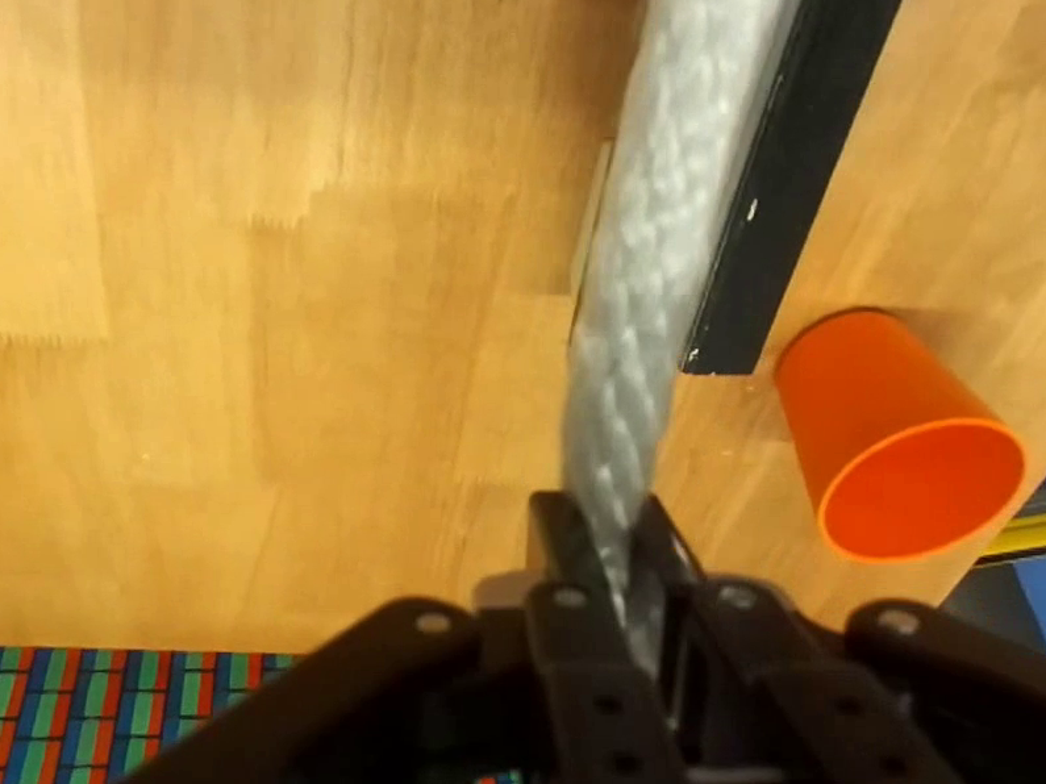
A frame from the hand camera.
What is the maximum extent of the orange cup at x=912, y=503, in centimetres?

About 10.3 centimetres.

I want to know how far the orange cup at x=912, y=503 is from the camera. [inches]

It's 15.3 inches away.

